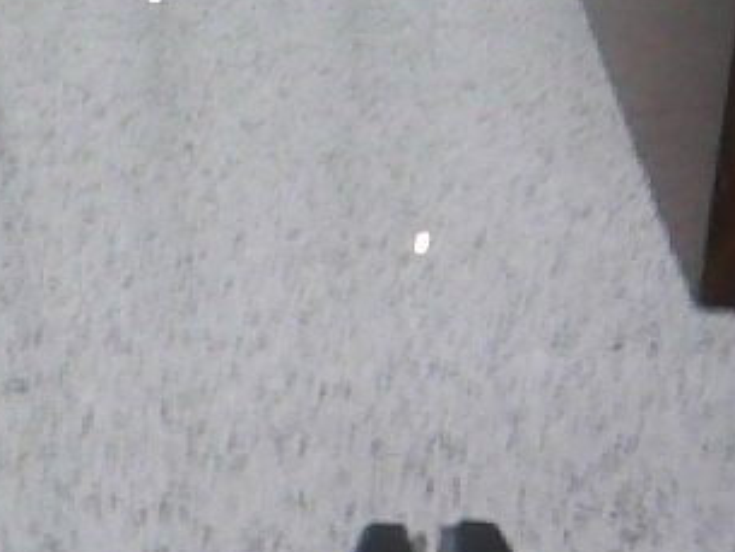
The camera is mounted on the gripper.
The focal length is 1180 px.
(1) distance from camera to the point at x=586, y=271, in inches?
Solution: Roughly 11.3 inches
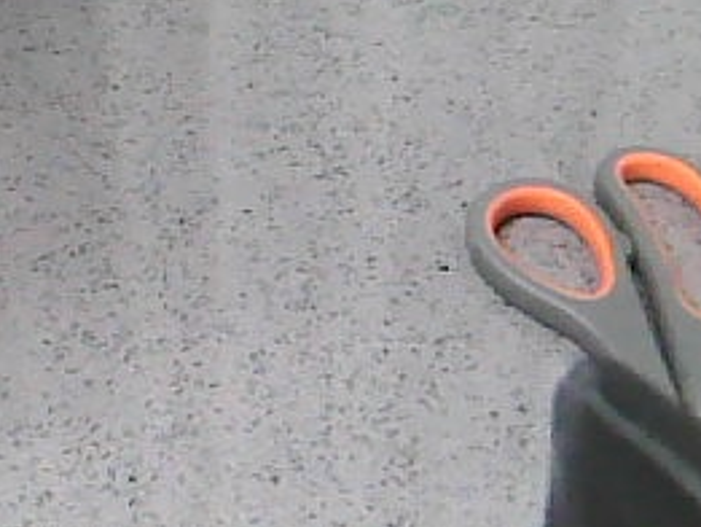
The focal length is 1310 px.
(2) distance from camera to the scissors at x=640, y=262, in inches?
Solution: Roughly 14.8 inches
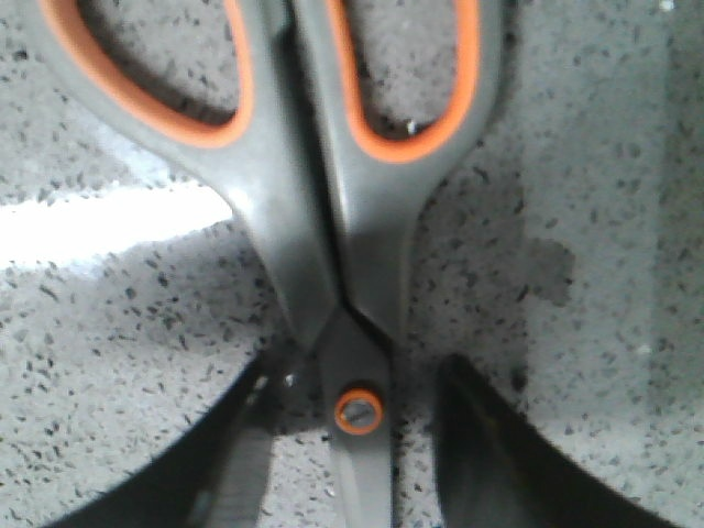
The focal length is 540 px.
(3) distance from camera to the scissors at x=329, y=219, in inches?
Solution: Roughly 4.2 inches
